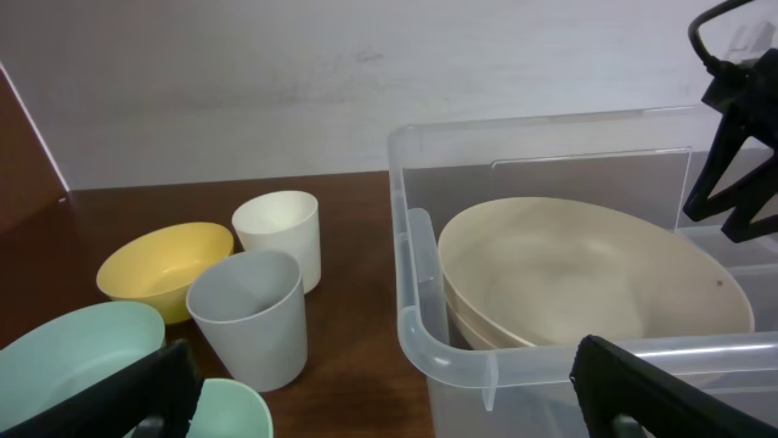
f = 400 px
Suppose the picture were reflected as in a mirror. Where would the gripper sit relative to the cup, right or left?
left
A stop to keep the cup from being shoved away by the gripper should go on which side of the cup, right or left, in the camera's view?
left
